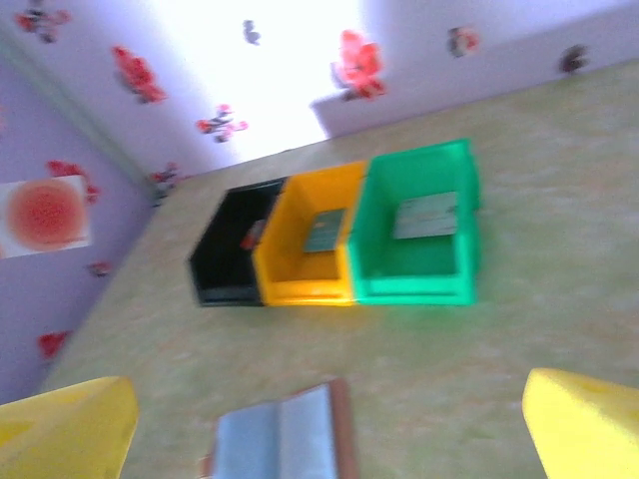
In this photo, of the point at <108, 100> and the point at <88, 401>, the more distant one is the point at <108, 100>.
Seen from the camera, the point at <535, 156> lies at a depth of four hundred seventy millimetres.
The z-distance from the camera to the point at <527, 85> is five hundred fifty-nine millimetres.
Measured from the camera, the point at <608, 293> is three hundred thirty-four millimetres away.
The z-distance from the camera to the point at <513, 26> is five hundred seven millimetres.
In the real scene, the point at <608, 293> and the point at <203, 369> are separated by four hundred forty-eight millimetres, point to point.
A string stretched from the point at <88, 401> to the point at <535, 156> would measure five hundred seventeen millimetres.
